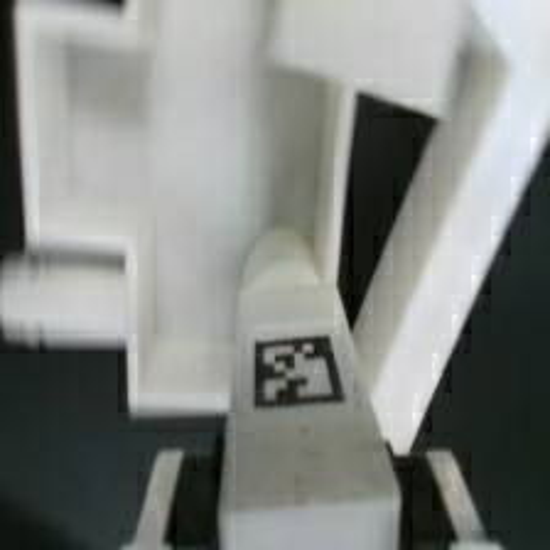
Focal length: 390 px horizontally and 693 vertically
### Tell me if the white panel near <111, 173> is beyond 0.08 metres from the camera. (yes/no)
Yes.

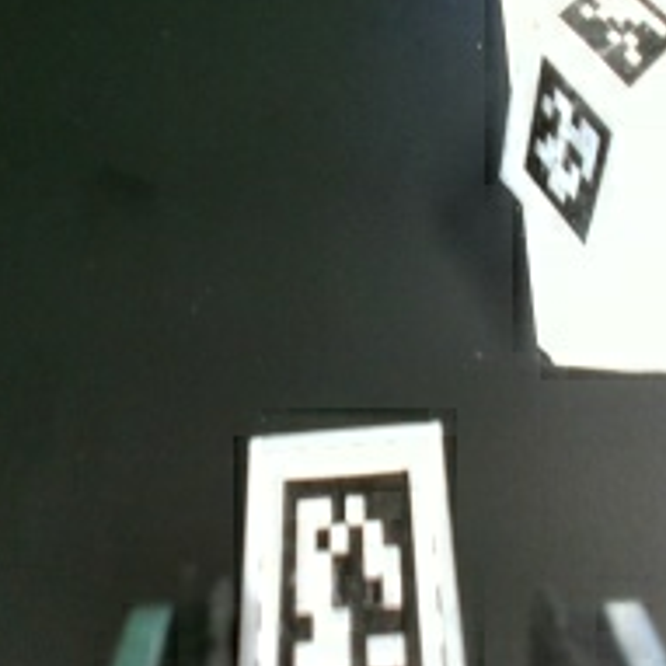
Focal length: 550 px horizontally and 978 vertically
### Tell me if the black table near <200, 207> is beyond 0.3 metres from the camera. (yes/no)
No.

